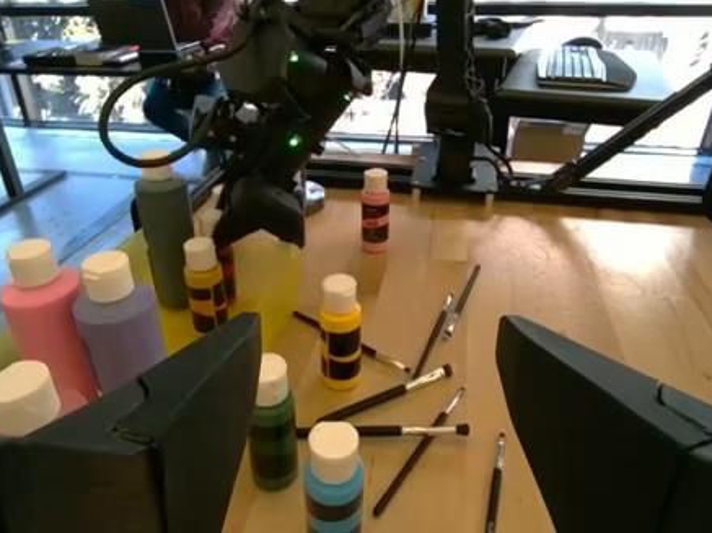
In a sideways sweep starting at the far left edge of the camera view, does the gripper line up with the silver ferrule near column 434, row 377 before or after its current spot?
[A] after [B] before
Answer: A
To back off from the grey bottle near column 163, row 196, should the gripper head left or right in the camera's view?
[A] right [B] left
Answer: A
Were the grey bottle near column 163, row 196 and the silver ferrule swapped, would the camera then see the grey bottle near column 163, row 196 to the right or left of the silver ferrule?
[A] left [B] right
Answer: B
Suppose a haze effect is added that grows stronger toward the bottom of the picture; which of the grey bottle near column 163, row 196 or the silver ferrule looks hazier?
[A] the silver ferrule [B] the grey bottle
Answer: A
